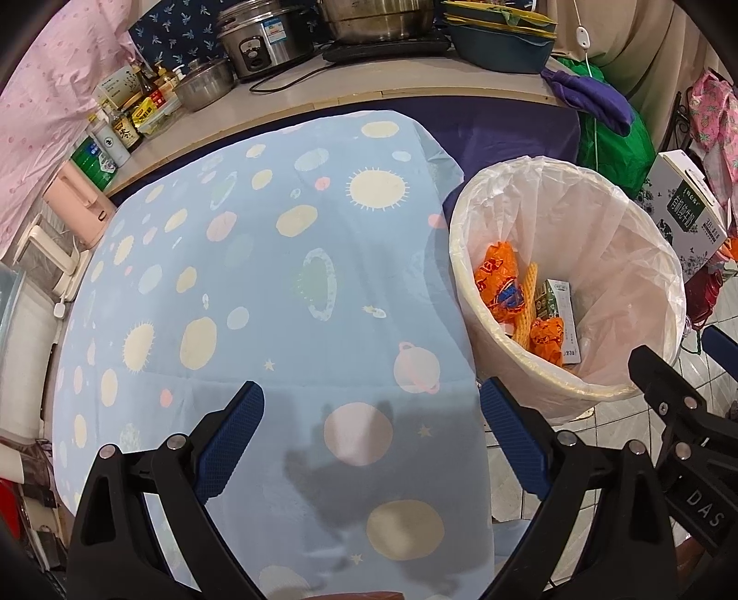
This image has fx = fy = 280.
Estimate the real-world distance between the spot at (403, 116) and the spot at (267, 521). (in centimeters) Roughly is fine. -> about 52 cm
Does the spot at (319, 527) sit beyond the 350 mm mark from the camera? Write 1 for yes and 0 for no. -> 0
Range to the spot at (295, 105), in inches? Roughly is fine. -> about 15 in
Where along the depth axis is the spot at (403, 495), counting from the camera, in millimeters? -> about 160 mm
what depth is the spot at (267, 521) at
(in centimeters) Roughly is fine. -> about 16 cm
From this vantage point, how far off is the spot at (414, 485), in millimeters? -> about 163 mm
